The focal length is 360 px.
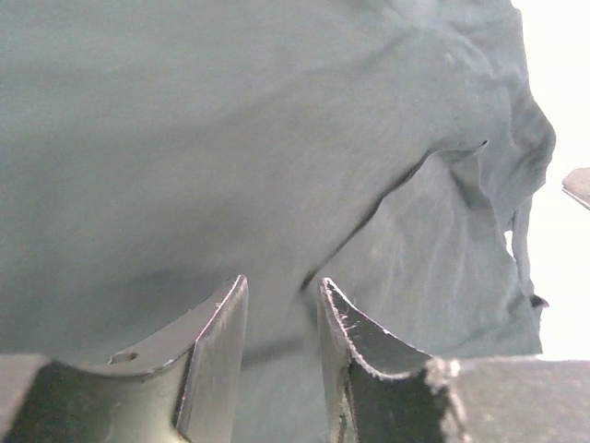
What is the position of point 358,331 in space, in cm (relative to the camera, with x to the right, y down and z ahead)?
(1.4, 2.7, 8.9)

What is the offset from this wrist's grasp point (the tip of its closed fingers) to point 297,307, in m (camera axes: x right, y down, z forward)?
(0.006, 0.026, 0.070)

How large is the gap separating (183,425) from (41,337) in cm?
12.2

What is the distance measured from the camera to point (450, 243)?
292 millimetres

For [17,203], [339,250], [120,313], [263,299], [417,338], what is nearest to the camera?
[17,203]

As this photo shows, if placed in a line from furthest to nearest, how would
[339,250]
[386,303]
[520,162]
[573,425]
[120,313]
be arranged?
[520,162]
[386,303]
[339,250]
[120,313]
[573,425]

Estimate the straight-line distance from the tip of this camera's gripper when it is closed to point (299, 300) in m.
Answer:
0.074

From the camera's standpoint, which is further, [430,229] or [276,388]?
[430,229]

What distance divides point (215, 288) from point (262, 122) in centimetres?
9.2

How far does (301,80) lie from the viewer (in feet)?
0.669

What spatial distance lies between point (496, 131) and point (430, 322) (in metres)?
0.175

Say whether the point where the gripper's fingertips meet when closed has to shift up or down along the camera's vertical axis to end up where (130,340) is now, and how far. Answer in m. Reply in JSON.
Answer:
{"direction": "down", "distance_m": 0.030}

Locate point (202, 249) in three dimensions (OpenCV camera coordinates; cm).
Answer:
(-5.0, 1.3, 18.3)

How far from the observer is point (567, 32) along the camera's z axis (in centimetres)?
36.0

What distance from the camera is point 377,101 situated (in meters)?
0.236

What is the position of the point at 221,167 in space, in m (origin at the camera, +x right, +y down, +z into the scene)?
(-0.041, -0.029, 0.184)

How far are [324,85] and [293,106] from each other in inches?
1.03

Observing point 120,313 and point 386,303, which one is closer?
point 120,313

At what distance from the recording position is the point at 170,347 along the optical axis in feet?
0.255

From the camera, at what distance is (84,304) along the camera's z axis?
157 millimetres

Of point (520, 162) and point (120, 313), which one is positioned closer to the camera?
point (120, 313)

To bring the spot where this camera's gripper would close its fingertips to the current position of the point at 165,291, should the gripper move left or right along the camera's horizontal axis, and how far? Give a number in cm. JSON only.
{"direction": "left", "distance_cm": 5.8}

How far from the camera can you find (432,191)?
0.900 feet

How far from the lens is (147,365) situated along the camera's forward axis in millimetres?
62

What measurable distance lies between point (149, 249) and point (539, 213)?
0.377m

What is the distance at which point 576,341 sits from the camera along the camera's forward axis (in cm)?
38.8

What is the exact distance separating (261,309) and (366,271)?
0.080 metres
